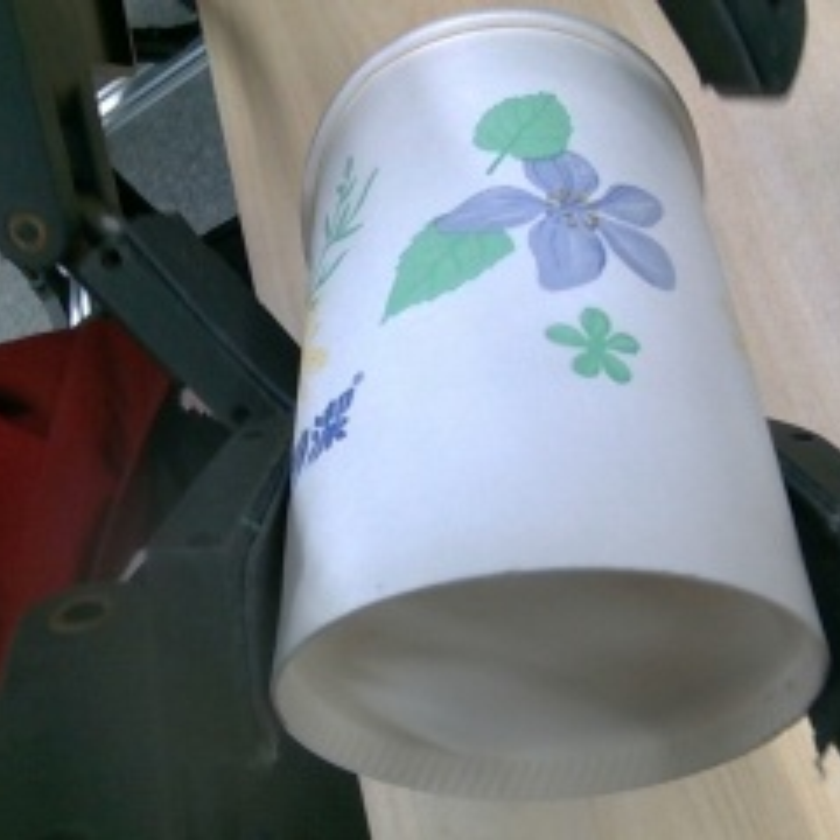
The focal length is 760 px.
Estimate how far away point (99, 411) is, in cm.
31.4
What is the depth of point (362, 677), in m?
0.064
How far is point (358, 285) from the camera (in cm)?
7.5
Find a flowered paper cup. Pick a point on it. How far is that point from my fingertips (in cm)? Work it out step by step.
Where the fingertips would meet: at (510, 463), depth ~ 11.2 cm
Flowered paper cup: at (551, 638), depth ~ 6.0 cm
Forward = object depth - fingertip depth = 6.0 - 11.2 = -5.2 cm
Right of the fingertips ~ -0.1 cm
Down from the fingertips ~ 1.1 cm
Distance = sqrt(forward**2 + right**2 + down**2) = sqrt((-5.2)**2 + (-0.1)**2 + 1.1**2) = 5.3 cm
